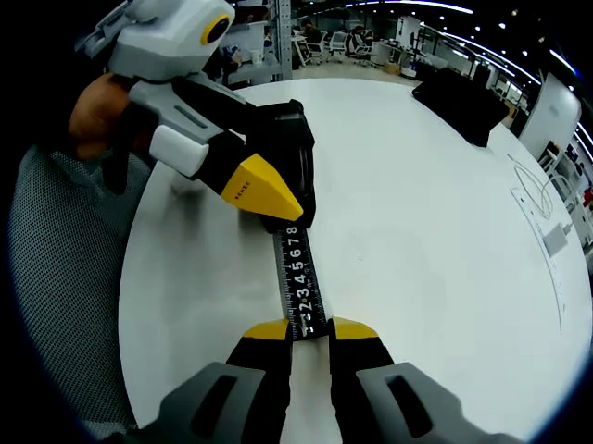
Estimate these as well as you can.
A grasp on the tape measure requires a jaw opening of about 2.6 centimeters.
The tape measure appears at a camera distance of 13.3 centimeters.
